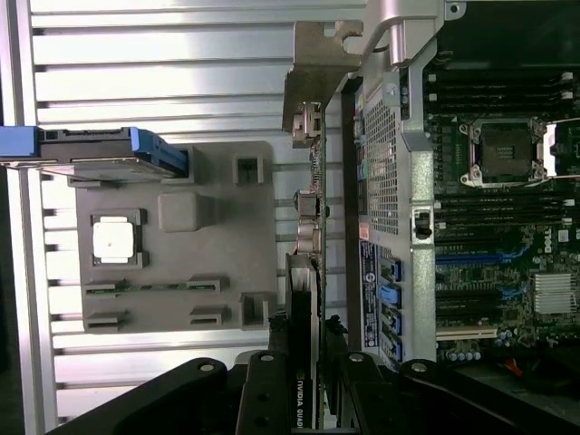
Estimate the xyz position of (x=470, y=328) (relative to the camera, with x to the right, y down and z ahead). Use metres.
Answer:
(0.202, 0.119, 0.394)

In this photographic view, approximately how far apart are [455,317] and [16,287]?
19.57 inches

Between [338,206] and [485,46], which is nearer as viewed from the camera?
[485,46]

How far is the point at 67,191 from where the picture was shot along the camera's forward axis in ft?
1.310

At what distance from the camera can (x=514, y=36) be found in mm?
303

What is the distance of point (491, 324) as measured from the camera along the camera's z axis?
398 mm

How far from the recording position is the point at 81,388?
408 mm

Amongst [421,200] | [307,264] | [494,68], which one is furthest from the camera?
[494,68]

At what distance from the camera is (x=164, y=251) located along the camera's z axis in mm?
398

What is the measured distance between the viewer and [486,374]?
14.89 inches

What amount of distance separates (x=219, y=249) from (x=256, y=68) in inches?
8.21

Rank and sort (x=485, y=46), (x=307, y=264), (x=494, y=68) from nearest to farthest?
(x=307, y=264), (x=485, y=46), (x=494, y=68)

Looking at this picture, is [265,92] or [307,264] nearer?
[307,264]

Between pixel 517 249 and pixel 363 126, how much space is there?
0.224m

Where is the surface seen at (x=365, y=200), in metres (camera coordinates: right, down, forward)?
(0.078, -0.021, 0.363)

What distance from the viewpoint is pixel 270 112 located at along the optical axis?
40.4cm

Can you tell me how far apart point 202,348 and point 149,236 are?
0.142 meters

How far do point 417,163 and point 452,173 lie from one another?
0.590ft

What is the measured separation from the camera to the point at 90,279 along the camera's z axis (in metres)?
0.393

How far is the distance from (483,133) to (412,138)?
195mm

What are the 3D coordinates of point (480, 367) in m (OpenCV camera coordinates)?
(0.212, 0.161, 0.390)

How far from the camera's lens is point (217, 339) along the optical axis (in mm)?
410

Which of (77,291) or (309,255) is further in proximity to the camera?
(77,291)
